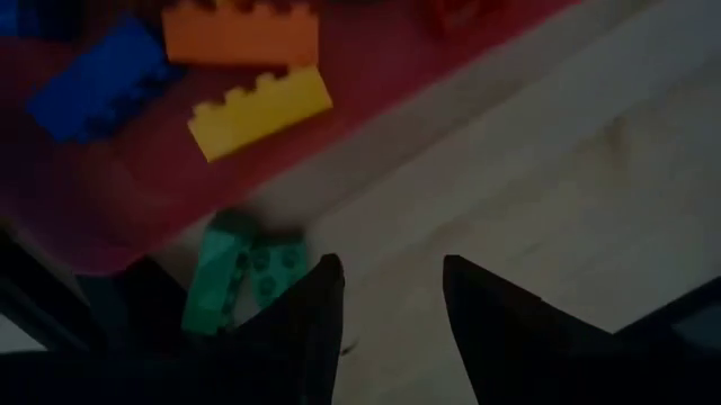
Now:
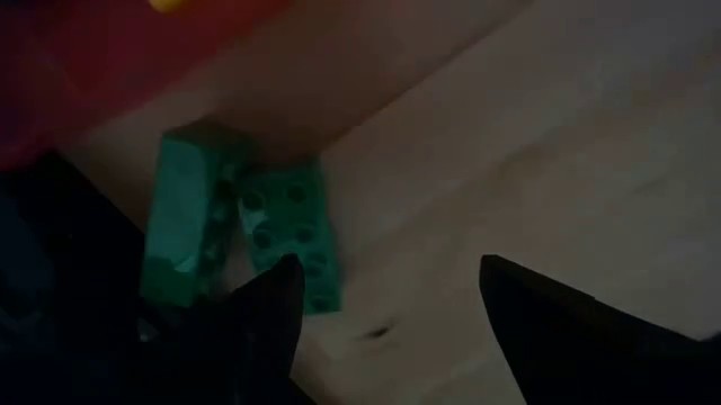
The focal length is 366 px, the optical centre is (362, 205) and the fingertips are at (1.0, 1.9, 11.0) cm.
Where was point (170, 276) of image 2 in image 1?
[204, 314]
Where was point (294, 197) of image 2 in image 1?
[286, 264]
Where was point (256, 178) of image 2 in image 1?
[262, 252]
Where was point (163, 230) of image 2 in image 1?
[200, 286]
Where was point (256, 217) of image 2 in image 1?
[261, 275]
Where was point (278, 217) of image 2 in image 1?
[275, 276]
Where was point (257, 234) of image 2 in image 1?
[260, 290]
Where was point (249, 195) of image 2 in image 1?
[258, 262]
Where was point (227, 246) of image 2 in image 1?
[237, 297]
